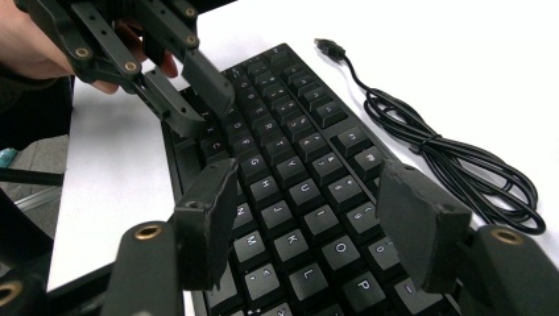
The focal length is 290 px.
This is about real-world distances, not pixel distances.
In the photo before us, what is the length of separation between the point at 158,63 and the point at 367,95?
0.16 m

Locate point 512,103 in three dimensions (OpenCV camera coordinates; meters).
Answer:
(0.156, -0.037, 0.190)

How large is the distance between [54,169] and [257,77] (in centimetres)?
152.0

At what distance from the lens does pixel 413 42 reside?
0.833 ft

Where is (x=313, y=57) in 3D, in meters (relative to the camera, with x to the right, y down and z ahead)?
(0.032, -0.096, 0.273)

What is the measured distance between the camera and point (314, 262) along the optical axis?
0.13 meters

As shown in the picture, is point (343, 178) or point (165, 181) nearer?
point (343, 178)

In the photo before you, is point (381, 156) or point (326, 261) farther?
point (381, 156)

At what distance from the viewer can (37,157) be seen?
4.703 ft

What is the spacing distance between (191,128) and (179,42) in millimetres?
61

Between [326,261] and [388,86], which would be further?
[388,86]

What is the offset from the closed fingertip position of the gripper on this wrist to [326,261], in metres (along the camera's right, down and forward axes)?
(0.013, 0.041, 0.019)

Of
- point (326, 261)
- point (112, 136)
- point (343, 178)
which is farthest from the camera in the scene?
point (112, 136)

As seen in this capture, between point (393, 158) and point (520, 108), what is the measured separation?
10.4 cm

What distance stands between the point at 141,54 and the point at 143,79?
0.235 feet

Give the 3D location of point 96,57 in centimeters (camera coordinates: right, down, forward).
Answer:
(-10.1, -5.6, 15.8)

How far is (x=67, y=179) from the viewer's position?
236mm

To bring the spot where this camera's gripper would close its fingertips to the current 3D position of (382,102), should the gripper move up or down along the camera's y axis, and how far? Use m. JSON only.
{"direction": "up", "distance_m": 0.047}

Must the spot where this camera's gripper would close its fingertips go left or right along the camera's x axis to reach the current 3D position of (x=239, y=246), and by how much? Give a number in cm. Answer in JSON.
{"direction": "left", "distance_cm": 2.9}

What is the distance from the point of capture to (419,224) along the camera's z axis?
7.4cm

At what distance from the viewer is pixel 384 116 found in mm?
192

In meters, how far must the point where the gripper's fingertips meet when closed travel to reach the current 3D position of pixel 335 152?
0.07

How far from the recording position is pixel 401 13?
0.29 m

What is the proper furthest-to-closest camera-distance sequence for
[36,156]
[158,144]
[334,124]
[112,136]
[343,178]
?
[36,156], [112,136], [158,144], [334,124], [343,178]

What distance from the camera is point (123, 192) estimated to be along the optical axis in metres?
0.21

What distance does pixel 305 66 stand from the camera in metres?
0.23

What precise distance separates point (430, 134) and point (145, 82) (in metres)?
0.17
